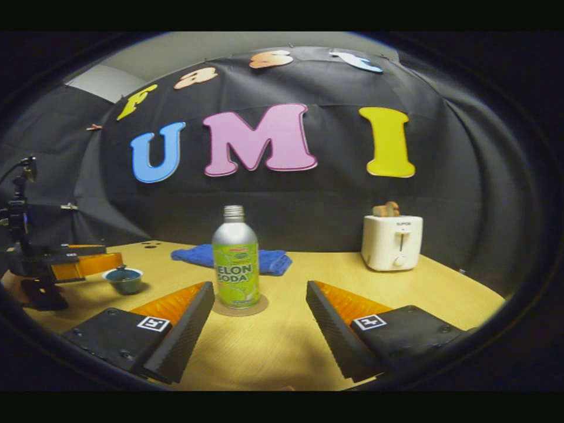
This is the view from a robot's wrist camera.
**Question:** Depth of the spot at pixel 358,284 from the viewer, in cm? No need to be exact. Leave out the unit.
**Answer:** 34

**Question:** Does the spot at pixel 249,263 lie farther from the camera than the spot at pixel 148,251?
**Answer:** No

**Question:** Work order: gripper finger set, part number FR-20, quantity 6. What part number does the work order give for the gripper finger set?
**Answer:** The work order gives the part number as FR-20.

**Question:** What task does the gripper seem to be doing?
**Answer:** It seems to be picking up or setting down the bottle between its fingers.

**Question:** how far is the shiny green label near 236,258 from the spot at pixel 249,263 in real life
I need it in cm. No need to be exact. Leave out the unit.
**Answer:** 2

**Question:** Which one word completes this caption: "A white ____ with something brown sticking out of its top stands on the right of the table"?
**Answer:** Toaster.

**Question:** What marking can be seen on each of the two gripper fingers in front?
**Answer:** Each has a small square black-and-white printed marker on it.

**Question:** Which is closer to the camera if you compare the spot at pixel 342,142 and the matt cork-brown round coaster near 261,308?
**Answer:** matt cork-brown round coaster near 261,308

